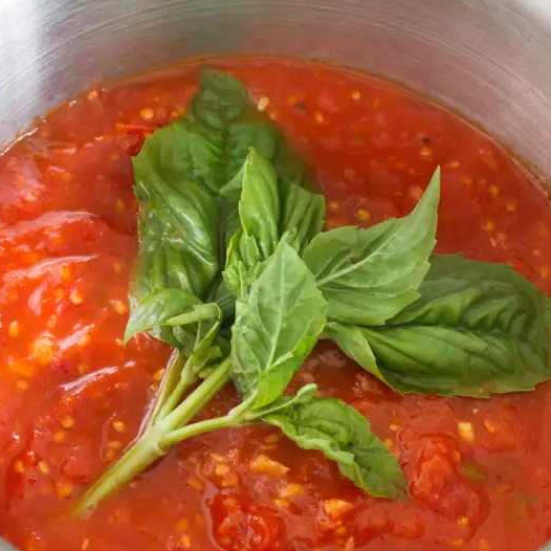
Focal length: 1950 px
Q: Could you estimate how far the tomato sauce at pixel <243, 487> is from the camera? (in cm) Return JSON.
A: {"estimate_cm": 51.0}
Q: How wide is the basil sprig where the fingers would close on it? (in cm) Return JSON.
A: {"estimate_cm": 11.1}
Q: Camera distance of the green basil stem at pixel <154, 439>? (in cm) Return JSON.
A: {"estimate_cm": 50.3}
